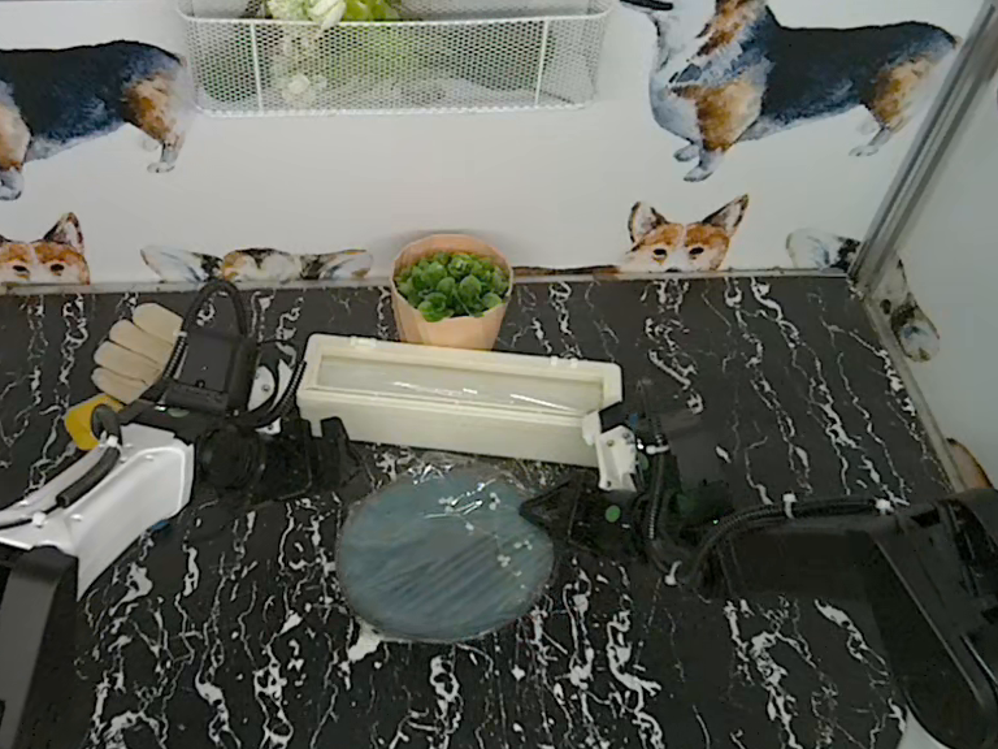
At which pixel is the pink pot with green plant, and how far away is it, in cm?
(451, 289), 103.4 cm
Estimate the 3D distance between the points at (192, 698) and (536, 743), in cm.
31.7
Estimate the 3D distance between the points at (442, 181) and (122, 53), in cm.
38.5
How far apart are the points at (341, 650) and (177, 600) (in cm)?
17.1
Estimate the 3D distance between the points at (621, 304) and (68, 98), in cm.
70.6
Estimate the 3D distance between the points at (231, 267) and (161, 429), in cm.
60.3
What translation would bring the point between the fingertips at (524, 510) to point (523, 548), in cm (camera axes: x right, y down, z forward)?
-0.6, 3.3, -2.8
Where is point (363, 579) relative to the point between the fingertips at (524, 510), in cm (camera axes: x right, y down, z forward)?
-16.4, 6.2, -3.7
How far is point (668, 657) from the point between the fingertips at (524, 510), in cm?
19.3
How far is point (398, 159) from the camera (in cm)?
113.4
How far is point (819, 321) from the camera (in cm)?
120.8
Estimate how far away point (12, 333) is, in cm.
120.9
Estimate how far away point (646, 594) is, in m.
0.96
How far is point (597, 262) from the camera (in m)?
1.28
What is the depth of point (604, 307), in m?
1.23
